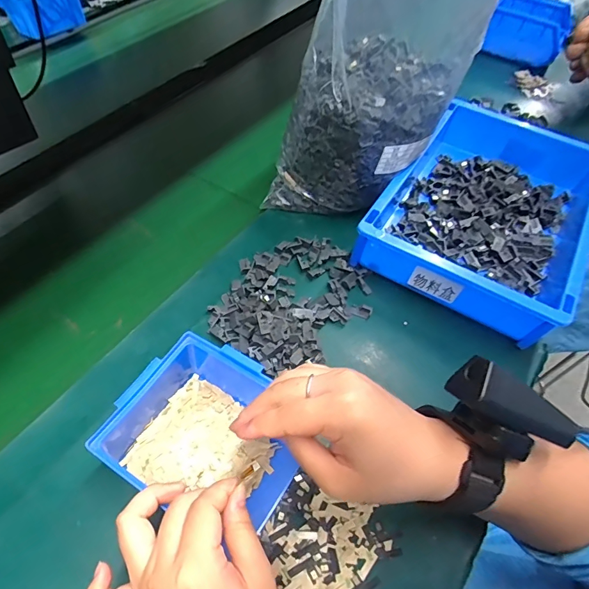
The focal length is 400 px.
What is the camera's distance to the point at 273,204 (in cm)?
53.3

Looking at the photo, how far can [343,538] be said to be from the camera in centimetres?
30.1

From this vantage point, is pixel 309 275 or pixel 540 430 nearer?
pixel 540 430

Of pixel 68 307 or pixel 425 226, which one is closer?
pixel 68 307

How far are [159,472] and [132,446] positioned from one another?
36 millimetres

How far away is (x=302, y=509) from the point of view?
0.308 metres

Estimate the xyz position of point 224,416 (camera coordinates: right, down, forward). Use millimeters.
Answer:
(-63, 110, 342)

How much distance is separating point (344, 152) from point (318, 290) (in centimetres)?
14.7

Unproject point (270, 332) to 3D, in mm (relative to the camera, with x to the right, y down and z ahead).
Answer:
(-25, 39, 393)

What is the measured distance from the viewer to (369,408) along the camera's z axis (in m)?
0.227

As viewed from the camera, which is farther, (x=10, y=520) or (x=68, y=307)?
(x=68, y=307)

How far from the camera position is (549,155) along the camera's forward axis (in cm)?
59.2

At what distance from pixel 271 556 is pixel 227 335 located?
199 millimetres

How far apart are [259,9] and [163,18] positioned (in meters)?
0.382

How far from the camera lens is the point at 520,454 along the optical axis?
24.4cm

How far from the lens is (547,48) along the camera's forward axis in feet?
2.736

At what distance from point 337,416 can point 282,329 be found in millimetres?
175

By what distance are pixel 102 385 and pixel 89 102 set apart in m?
1.085

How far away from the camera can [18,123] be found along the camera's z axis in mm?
517

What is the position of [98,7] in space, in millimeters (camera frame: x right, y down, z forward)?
(-447, -639, 926)

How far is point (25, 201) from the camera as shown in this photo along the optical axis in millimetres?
545

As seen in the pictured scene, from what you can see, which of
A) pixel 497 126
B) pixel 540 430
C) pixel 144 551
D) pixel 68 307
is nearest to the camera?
pixel 144 551

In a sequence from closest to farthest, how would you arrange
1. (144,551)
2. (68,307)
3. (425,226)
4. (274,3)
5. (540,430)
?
(144,551) → (540,430) → (68,307) → (425,226) → (274,3)
